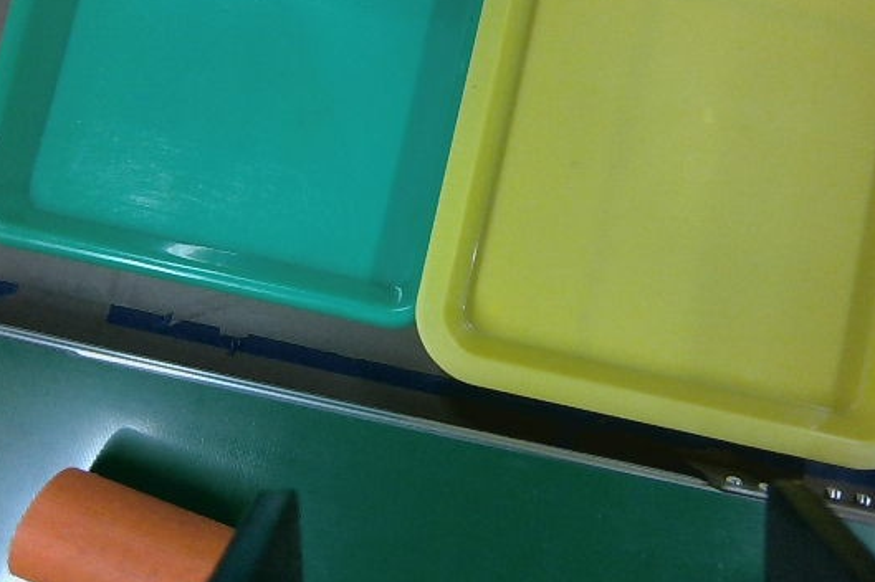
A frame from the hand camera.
(1) Looking down the gripper's axis, how far ahead of the tips is the plain orange cylinder at pixel <96, 541>?
Solution: 14.0 centimeters
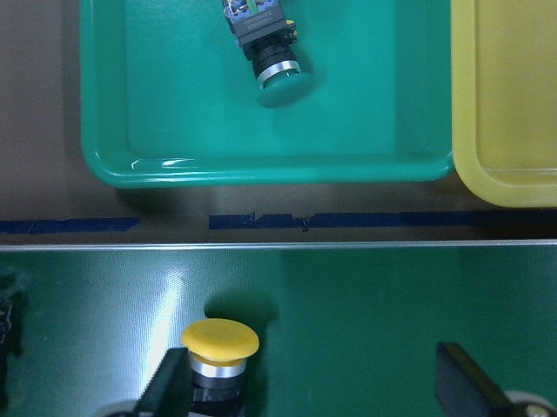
(2) Looking down the gripper's axis, how far ahead of the tips is the yellow cap at pixel <215, 339>?
Solution: 4.0 centimeters
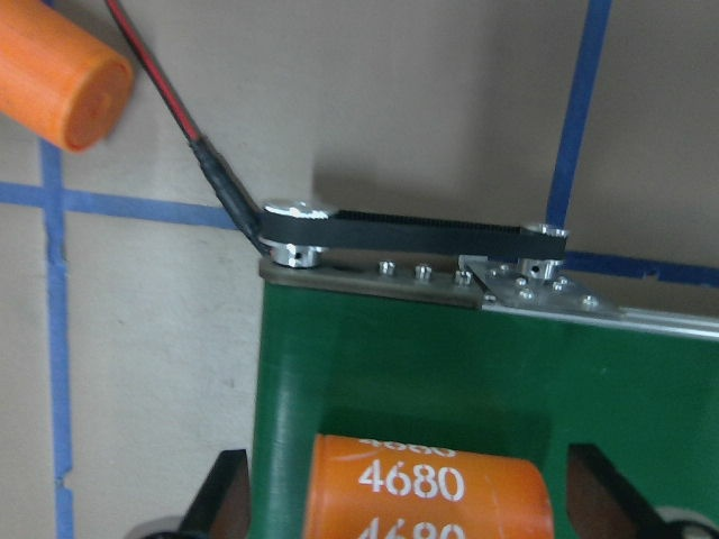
(3) Looking down the gripper's axis, how far ahead of the tips is the plain orange cylinder at pixel <65, 84>?
Solution: 4.7 centimeters
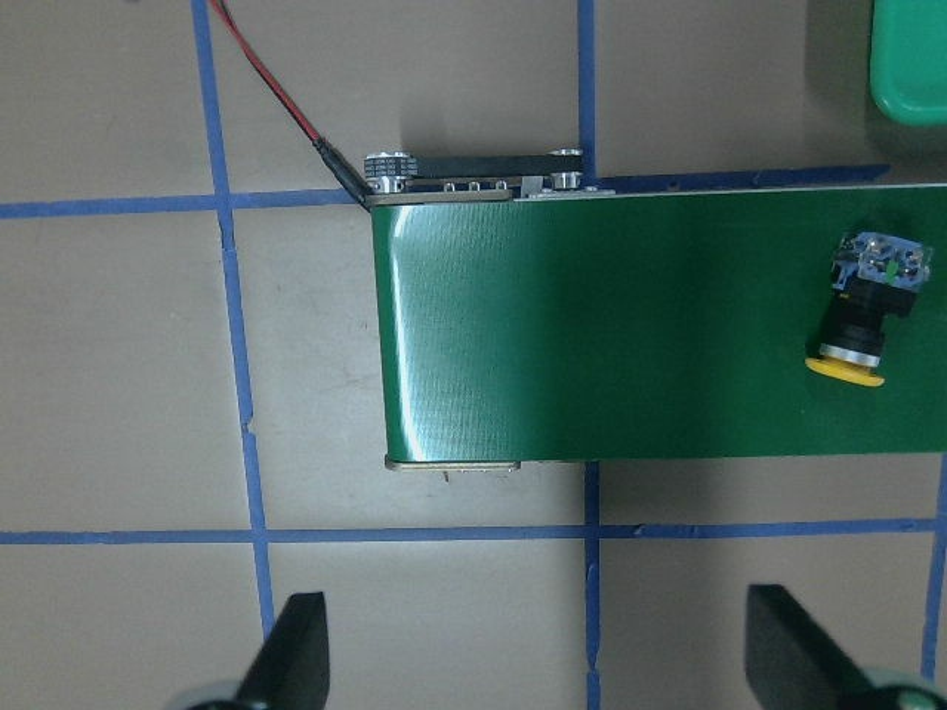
(4) Looking down the gripper's axis, how far ahead of the tips is the yellow cap at pixel <853, 373>?
Solution: 21.1 centimeters
